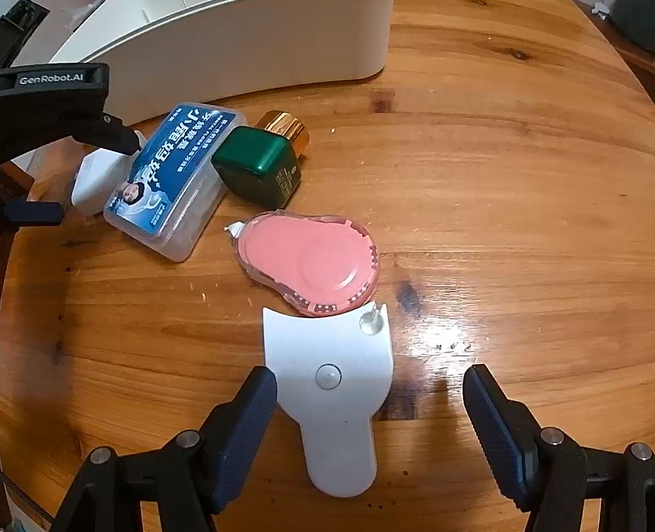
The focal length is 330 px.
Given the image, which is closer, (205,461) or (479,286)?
(205,461)

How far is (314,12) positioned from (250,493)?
0.247 meters

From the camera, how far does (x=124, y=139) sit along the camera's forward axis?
15.0 centimetres

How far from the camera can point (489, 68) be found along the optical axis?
0.196m

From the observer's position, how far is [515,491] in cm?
5.5

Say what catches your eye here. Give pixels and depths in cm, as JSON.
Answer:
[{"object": "pink tape dispenser", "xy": [312, 264], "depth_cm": 14.3}]

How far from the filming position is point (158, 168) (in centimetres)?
15.7

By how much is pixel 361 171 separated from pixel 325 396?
11.6cm

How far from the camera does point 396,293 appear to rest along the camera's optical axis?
0.490 ft

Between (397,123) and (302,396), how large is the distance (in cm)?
15.9

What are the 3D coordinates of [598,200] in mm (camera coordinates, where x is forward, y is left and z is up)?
(149, -163, 44)

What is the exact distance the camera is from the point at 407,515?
11.4cm

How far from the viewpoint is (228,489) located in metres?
0.066

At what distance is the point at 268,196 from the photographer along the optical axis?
15.8 centimetres

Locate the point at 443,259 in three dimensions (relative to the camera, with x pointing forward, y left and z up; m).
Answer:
(0.152, -0.055, 0.003)

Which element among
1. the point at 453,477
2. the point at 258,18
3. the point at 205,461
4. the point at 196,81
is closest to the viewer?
the point at 205,461

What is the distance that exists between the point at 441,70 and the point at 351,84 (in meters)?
0.066

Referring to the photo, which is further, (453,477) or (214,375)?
(214,375)
